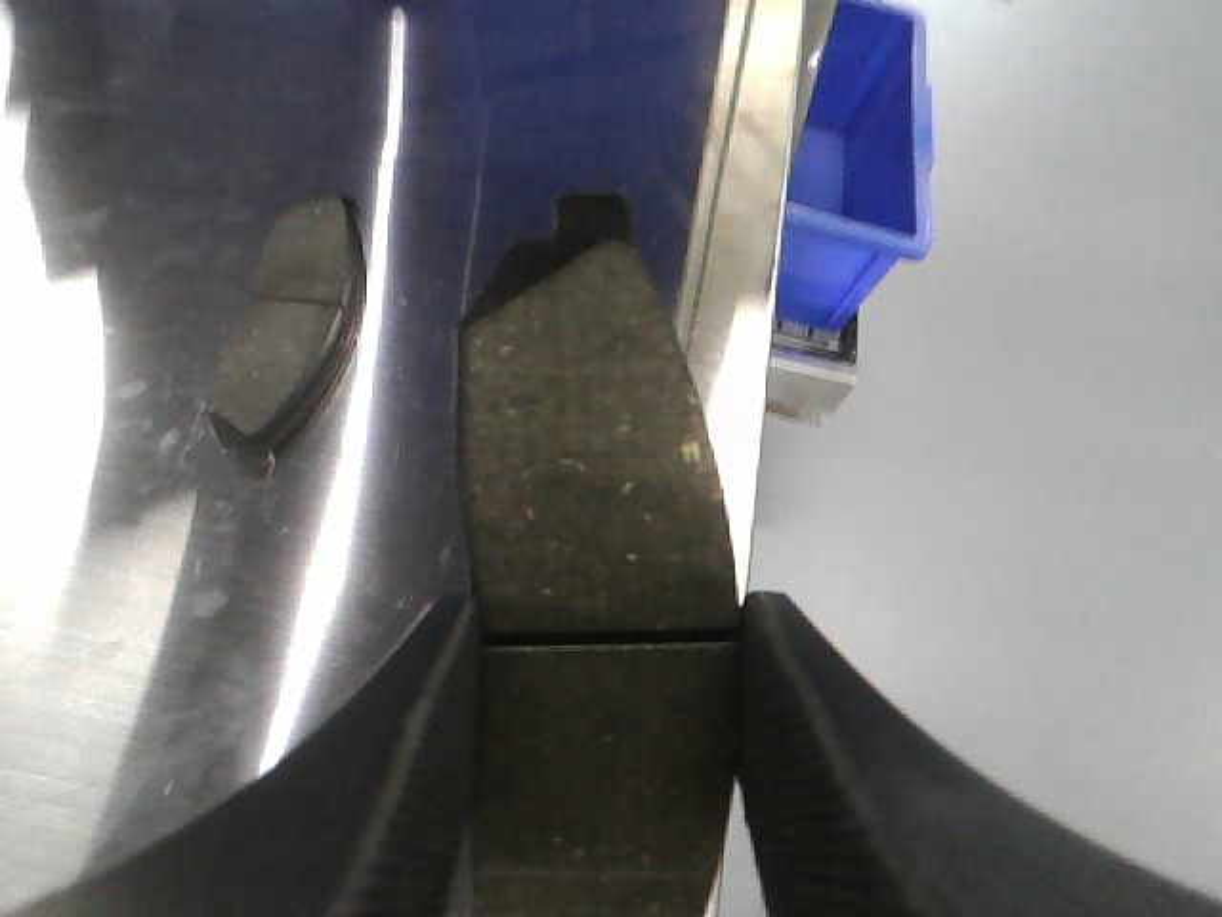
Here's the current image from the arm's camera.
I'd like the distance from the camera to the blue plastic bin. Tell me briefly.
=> Depth: 117.3 cm.
